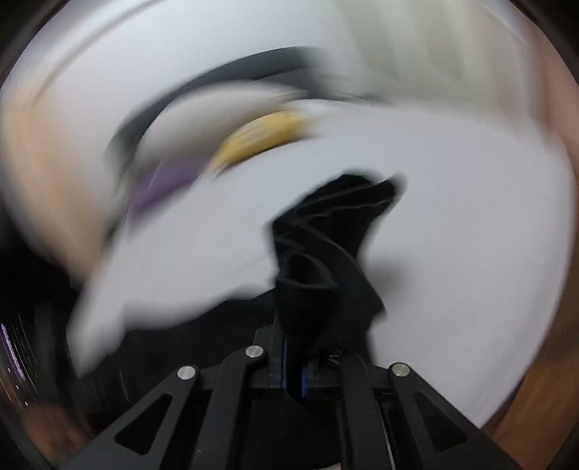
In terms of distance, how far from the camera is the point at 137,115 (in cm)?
122.3

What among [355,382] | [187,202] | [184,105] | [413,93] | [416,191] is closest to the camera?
[355,382]

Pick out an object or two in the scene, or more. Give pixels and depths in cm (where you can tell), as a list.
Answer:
- yellow pillow [261, 139]: 70.5 cm
- pants [326, 253]

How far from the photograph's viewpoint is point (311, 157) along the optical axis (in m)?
0.490

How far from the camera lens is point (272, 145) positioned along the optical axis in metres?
0.712

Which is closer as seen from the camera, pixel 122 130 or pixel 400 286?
pixel 400 286

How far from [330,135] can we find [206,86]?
4.678ft

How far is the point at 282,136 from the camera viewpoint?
70.4 cm

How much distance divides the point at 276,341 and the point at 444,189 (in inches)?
11.45

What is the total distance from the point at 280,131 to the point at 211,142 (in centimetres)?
54.8

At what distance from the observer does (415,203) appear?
0.241 meters

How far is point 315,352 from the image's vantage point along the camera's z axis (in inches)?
3.09

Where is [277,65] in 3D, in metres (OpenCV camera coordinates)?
(-0.112, -1.554, 1.407)

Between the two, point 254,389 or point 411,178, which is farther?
point 411,178

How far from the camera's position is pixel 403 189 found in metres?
0.273

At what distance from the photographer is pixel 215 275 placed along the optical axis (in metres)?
0.264

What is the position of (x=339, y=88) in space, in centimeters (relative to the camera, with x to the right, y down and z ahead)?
(48.2, -157.4, 172.5)

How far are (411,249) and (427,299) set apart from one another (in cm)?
5.9
